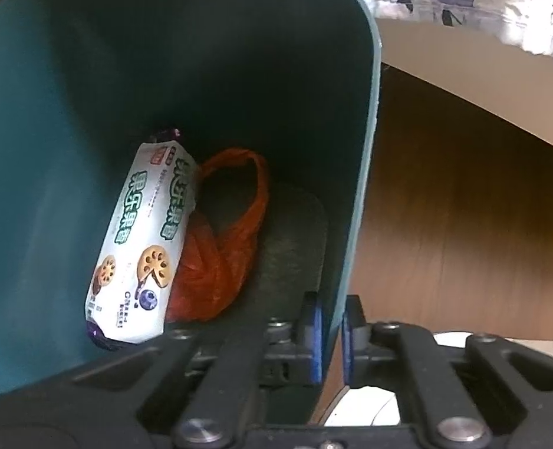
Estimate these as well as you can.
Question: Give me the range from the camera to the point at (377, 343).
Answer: 9.7 centimetres

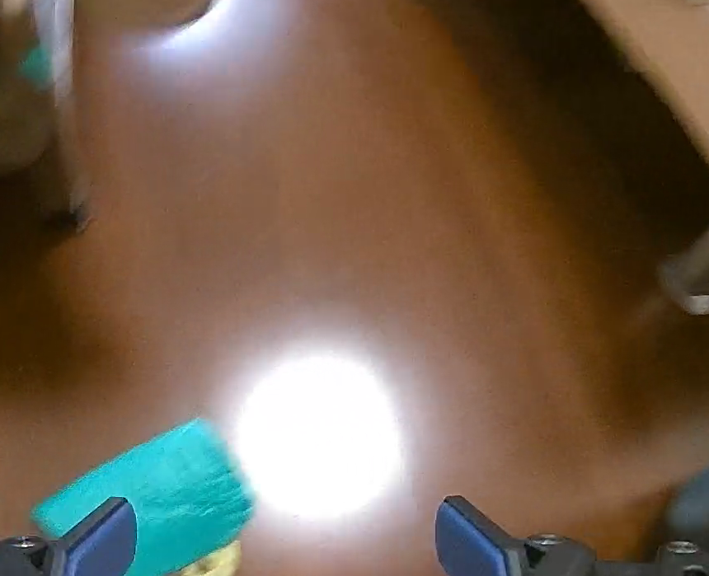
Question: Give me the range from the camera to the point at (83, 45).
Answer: 59.9 centimetres

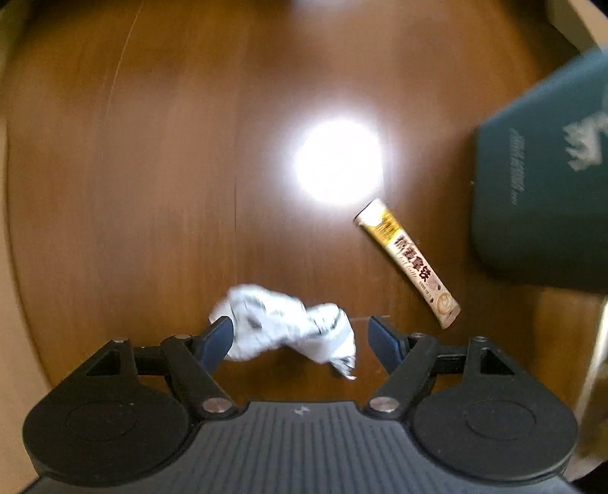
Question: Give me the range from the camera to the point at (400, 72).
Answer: 28.8 centimetres

